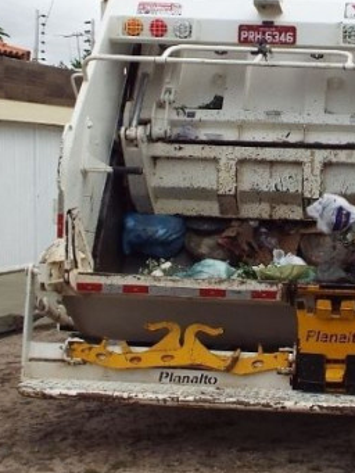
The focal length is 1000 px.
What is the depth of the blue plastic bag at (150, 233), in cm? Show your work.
Edges: (121, 235), (185, 235)
Physical size ≈ 39.8 cm
Apparent size = 185 − 121 = 64 px
Depth = focal length × physical size / apparent size = 1000 × 39.8 / 64 = 621.9 cm
